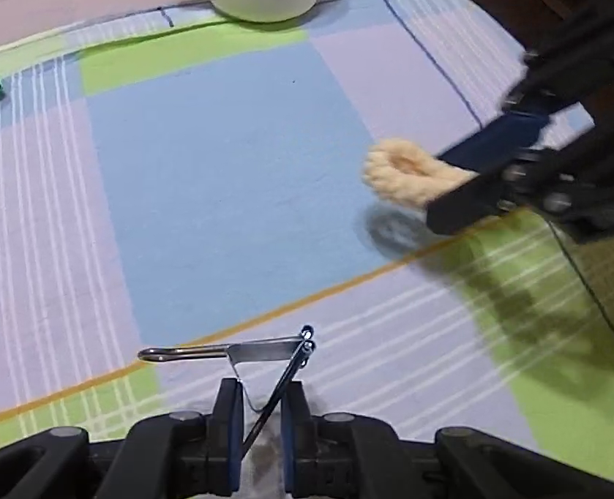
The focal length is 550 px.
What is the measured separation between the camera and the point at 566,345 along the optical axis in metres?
0.24

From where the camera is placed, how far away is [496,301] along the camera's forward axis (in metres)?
0.25

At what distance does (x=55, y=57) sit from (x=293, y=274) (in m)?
0.21

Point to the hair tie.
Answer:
(399, 170)

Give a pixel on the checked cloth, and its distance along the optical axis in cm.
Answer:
(200, 145), 28.0 cm

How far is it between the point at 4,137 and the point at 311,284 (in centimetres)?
19.1

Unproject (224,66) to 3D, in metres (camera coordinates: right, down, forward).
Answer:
(-0.049, -0.111, 0.315)

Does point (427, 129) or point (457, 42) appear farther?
point (457, 42)

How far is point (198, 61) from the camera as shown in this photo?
1.036 ft

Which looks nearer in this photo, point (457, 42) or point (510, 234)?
point (510, 234)

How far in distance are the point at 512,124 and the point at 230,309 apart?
14.2cm

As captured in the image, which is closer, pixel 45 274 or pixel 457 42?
pixel 45 274

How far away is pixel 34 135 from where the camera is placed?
0.27 m

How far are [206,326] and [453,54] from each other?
254 millimetres

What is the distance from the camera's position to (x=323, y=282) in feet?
0.81

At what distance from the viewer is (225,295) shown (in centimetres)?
23.7

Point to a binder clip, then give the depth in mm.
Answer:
[260, 353], 224 mm

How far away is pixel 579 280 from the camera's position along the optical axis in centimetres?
26.6

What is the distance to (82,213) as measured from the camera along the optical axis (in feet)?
0.82

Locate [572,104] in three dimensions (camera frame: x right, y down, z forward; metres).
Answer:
(0.109, -0.059, 0.199)
